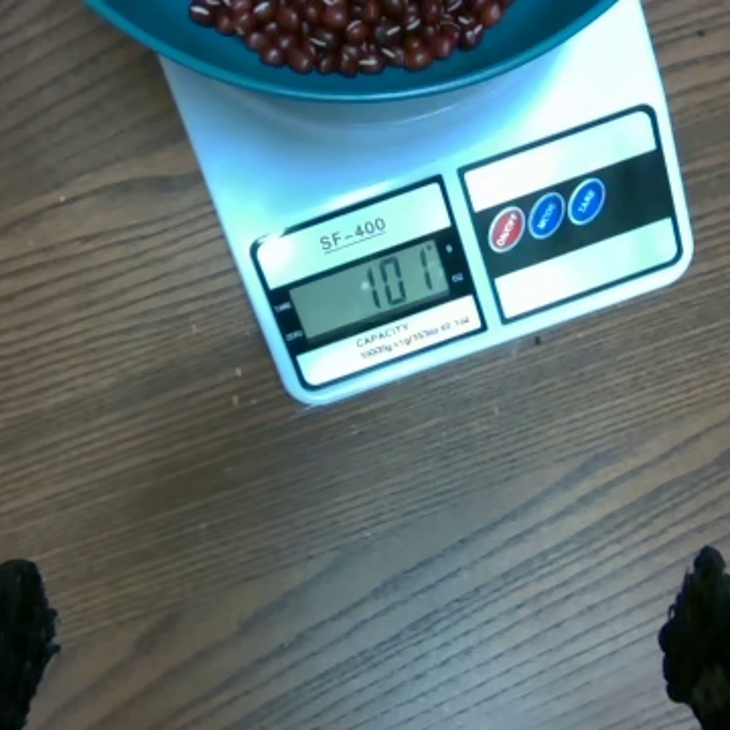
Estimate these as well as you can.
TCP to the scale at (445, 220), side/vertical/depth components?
Move 2.4 centimeters right, 1.9 centimeters up and 15.1 centimeters forward.

